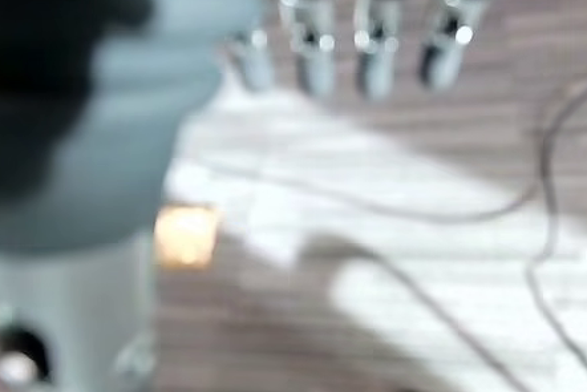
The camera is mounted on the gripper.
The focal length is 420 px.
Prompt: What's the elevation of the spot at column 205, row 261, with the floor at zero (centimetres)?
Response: It's 0.0 cm up.

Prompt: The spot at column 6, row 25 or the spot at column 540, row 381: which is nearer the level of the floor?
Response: It's the spot at column 540, row 381.

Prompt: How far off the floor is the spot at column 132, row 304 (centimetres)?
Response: Its height is 46.3 cm.

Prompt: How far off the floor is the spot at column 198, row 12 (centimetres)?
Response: It's 51.0 cm up.

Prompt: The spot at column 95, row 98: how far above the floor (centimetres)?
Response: Its height is 51.1 cm.

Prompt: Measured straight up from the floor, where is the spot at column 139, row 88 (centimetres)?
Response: It's 50.9 cm up.

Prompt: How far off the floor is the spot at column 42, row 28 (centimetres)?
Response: It's 52.0 cm up.

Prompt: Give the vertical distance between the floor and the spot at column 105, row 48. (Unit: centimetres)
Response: It's 51.5 cm up.

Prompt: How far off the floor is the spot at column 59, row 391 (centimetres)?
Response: Its height is 45.7 cm.

